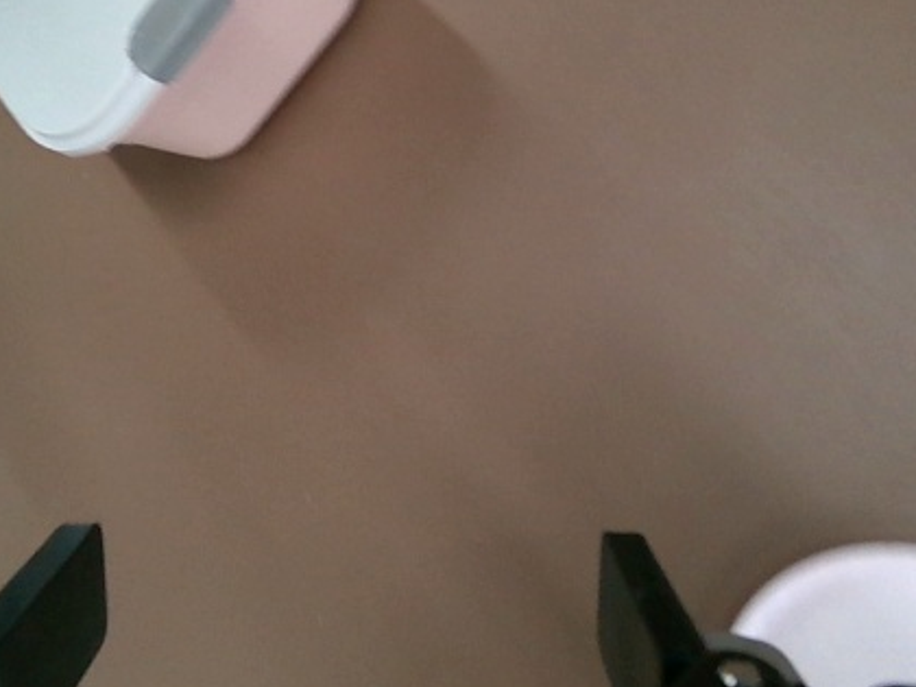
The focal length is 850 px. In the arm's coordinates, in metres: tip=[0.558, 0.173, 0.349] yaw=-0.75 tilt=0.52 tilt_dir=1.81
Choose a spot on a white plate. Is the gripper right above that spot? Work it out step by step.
White plate: pixel (862, 616)
Where the gripper would land: (659, 433)
Gap right in the picture ≈ 0.096 m
Gap up in the picture ≈ -0.090 m
Picture right, in the arm's axes = (cos(yaw), sin(yaw)) = (cos(-0.75), sin(-0.75)) = (0.732, -0.682)
Picture up, in the arm's axes = (-sin(yaw), cos(yaw)) = (0.682, 0.732)
Move = gap right × picture right + gap up × picture up = 0.096 × (0.732, -0.682) + (-0.090) × (0.682, 0.732) = (0.009, -0.131) m
New position = tip + move = (0.558, 0.173) + (0.009, -0.131) = (0.567, 0.042) m
Distance to move = √(0.009² + (-0.131)²) = 0.131 m
Lined up (within 0.02 m)? 0.131 ≥ 0.02, so no
